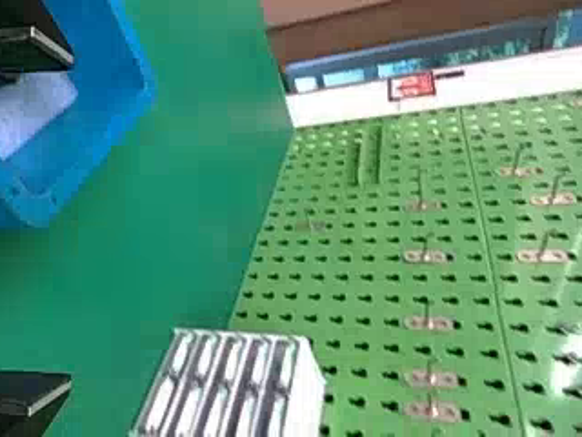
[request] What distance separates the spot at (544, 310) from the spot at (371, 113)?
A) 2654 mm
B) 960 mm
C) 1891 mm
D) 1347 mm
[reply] B
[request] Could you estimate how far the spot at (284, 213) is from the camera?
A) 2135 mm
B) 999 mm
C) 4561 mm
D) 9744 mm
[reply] B
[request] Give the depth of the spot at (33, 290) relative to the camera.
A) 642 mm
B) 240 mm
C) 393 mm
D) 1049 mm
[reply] C
